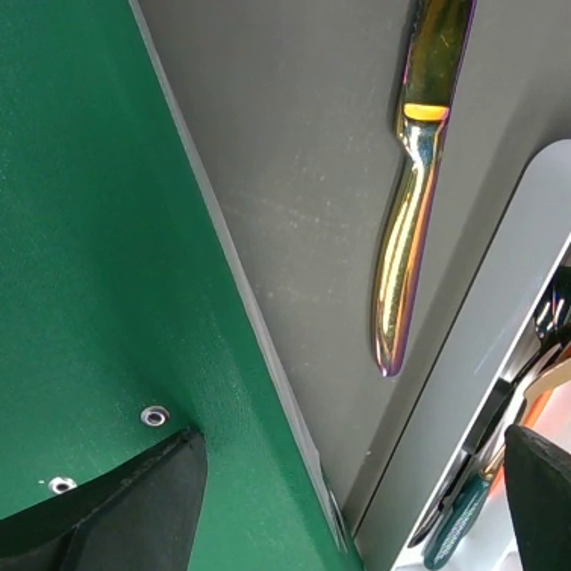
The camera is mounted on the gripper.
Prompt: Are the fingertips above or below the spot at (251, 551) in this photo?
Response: In the photo, the fingertips are above the spot at (251, 551).

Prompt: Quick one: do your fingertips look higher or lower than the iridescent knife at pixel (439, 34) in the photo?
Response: In the photo, the fingertips appear lower than the iridescent knife at pixel (439, 34).

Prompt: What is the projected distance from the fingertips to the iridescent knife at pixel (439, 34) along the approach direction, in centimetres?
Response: 11.2 centimetres from the fingertips.

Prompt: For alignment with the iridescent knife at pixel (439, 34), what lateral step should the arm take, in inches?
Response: 1.0 inches right, more or less.

